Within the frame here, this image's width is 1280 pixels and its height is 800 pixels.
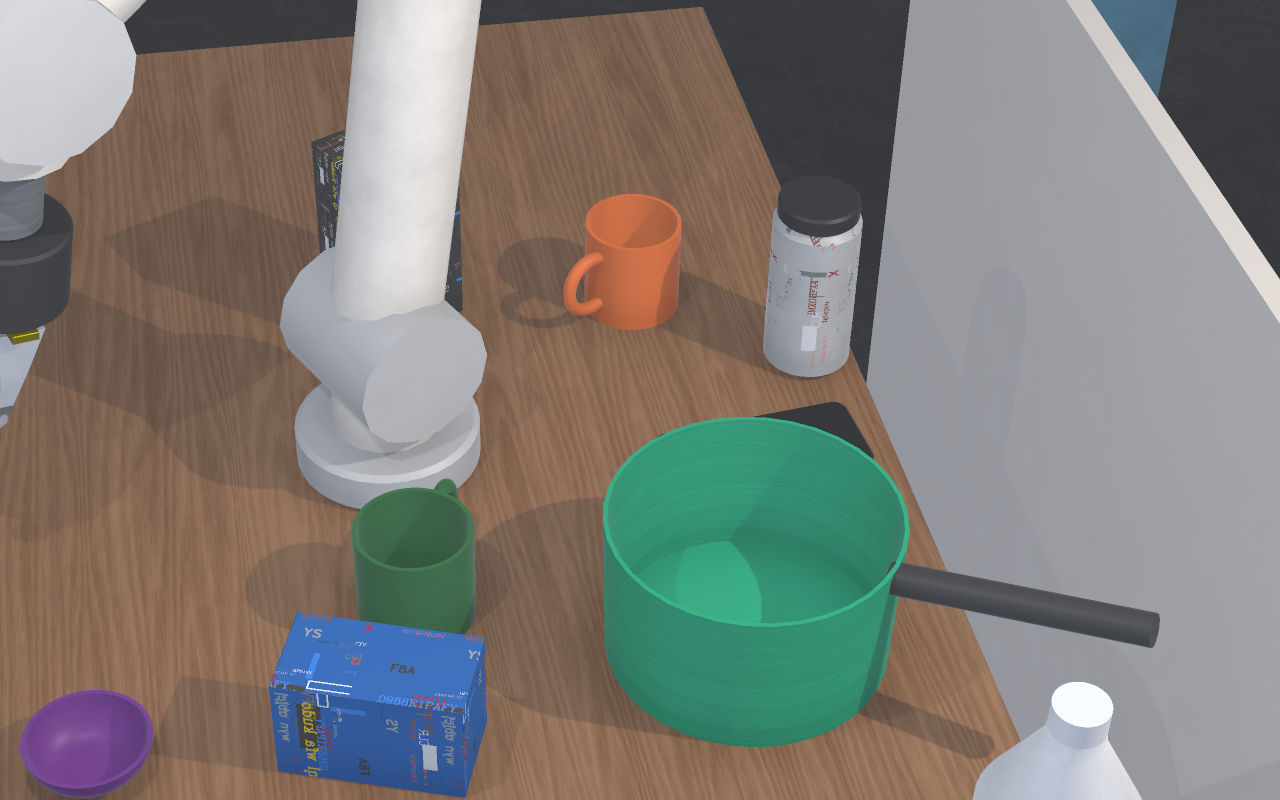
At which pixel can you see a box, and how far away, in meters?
(379,704), 1.448 meters

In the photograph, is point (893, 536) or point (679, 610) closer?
point (679, 610)

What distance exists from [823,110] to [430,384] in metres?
2.20

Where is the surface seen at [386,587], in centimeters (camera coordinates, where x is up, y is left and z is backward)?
(-12.4, 16.8, -155.2)

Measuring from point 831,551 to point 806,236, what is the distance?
0.24 metres

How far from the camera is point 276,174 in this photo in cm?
201.3

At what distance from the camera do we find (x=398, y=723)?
1.46m

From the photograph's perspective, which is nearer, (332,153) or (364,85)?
(364,85)

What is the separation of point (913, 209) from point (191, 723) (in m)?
1.09

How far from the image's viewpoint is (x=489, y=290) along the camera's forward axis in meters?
1.90

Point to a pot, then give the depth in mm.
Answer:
(779, 560), 1660 mm

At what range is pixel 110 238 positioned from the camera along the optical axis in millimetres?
1936

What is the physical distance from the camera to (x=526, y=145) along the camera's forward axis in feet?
6.75

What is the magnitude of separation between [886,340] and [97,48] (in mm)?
1352

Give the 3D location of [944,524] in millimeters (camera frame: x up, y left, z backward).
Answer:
(-126, -309, -2384)

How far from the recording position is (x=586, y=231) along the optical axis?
72.26 inches

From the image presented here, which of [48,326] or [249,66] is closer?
[48,326]

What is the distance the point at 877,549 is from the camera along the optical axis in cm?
160.1

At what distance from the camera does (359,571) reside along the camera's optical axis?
1566mm
